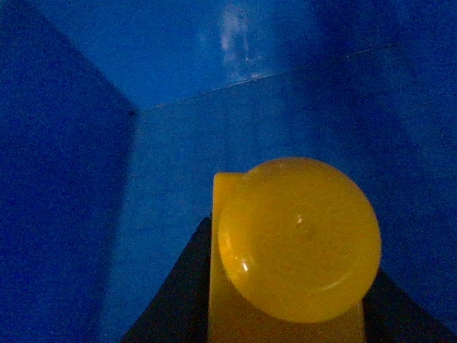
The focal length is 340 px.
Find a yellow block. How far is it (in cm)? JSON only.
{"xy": [293, 248], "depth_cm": 6.2}
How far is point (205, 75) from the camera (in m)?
0.346
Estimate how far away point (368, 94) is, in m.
0.303
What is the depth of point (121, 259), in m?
0.297
